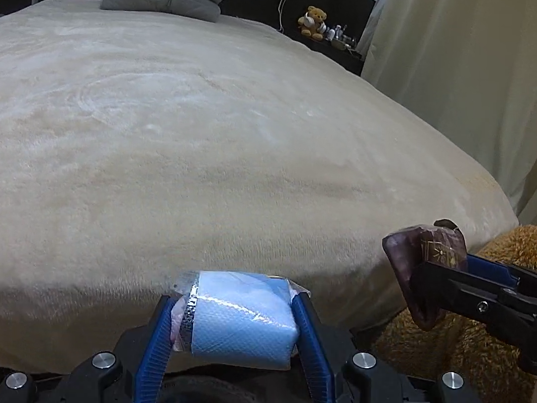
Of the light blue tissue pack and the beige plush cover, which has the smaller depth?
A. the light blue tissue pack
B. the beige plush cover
A
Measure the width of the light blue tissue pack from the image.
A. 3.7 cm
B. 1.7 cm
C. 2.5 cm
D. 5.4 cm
A
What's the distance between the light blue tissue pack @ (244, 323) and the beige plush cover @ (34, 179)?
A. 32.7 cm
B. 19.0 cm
B
